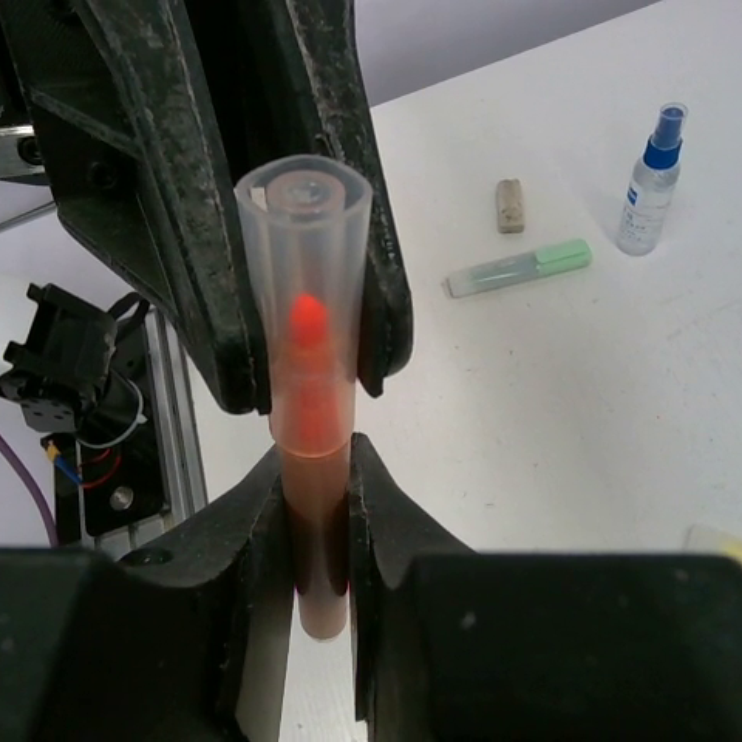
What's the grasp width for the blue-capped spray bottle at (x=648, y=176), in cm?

3.0 cm.

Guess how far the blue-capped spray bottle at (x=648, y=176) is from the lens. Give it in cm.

43.4 cm.

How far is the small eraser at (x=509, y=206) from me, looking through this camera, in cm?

53.7 cm.

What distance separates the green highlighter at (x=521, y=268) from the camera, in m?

0.503 m.

